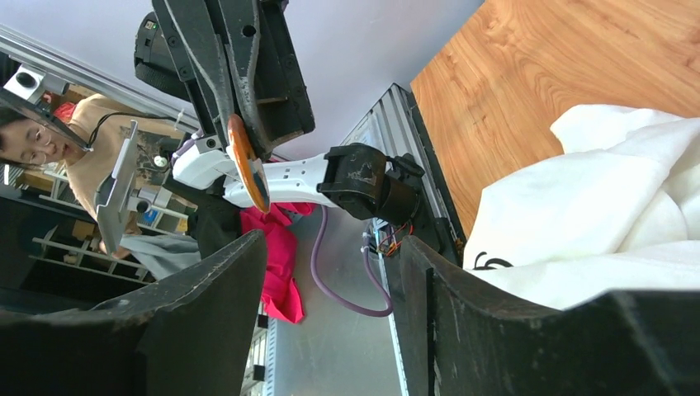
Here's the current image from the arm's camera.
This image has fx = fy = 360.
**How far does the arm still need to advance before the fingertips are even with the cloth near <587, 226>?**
Approx. 6.1 centimeters.

